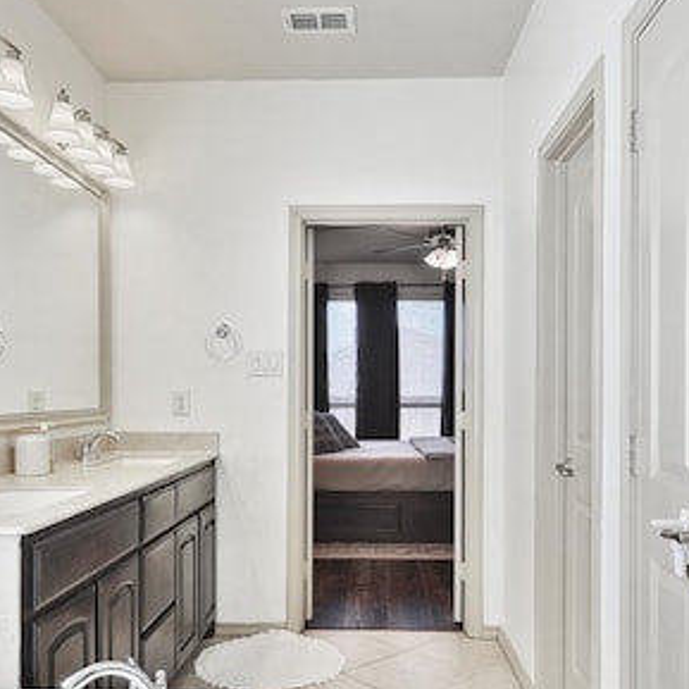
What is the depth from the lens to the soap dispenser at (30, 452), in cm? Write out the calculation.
Opposite edges: (41, 423), (40, 476)
Actual size across the view ≈ 19.4 cm
Apparent size = √((41 − 40)² + (476 − 423)²) = 53 px
Focal length ≈ 730 px
Distance = focal length × actual size ÷ apparent size = 730 × 19.4 ÷ 53 = 267.2 cm
